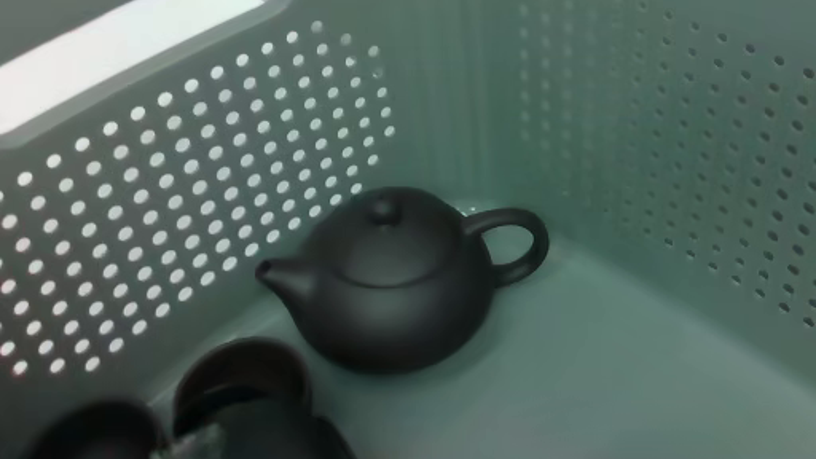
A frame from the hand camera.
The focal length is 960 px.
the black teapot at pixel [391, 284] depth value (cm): 35.4
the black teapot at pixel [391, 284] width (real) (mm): 90
